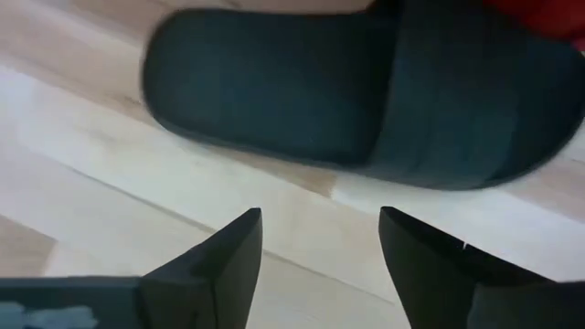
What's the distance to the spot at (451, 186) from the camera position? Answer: approximately 0.157 metres
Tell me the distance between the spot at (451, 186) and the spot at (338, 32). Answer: approximately 0.102 metres
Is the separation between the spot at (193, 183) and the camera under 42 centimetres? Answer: yes
